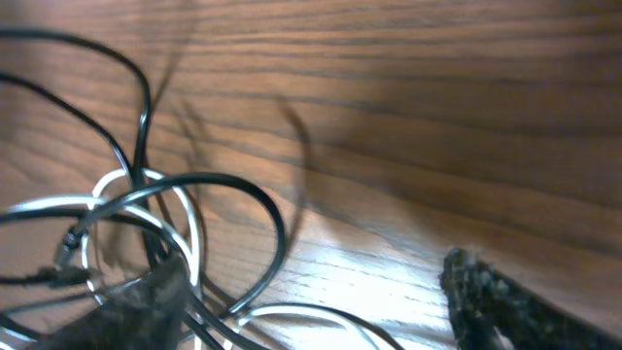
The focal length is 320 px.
* **more distant: the surface at (172,250) or the surface at (461,31):** the surface at (172,250)
* **the surface at (91,218) camera distance:** 116 millimeters
* **the surface at (470,131) distance to camera:** 114 millimeters
* **the surface at (355,269) depth (from camera):** 132 millimeters
